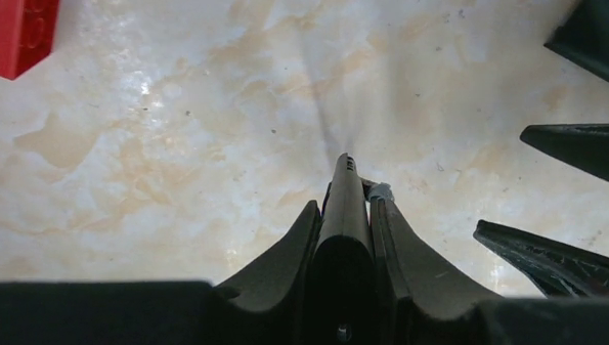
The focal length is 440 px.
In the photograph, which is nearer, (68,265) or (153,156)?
(153,156)

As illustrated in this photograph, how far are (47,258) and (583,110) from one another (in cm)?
32.5

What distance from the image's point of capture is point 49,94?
22.4 centimetres

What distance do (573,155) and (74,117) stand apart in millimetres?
240

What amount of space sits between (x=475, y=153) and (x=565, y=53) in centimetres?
7.0

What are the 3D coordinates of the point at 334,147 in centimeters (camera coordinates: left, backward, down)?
(-1.7, -24.2, -1.4)

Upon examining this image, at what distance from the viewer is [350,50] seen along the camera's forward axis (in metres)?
0.211

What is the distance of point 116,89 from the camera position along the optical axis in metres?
0.223

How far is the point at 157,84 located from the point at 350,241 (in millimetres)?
163

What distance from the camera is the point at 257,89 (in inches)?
8.77

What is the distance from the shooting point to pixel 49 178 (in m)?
0.252

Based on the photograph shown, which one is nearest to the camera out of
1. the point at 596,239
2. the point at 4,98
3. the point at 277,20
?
the point at 277,20

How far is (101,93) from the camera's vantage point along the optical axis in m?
0.224

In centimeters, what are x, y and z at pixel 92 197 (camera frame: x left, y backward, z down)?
(11.6, -25.9, 1.3)

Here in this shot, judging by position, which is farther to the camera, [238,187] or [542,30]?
[238,187]

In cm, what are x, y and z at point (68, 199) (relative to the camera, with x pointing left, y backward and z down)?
(13.0, -26.0, 1.4)

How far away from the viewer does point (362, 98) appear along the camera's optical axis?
22.5 centimetres

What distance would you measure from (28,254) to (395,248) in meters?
0.262

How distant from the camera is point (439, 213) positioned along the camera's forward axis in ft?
0.881

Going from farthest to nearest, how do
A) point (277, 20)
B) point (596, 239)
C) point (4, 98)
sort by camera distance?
point (596, 239) → point (4, 98) → point (277, 20)

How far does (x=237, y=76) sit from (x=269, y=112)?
0.024 metres

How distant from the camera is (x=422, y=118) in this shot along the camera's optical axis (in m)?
0.232

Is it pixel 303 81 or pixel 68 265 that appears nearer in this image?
pixel 303 81
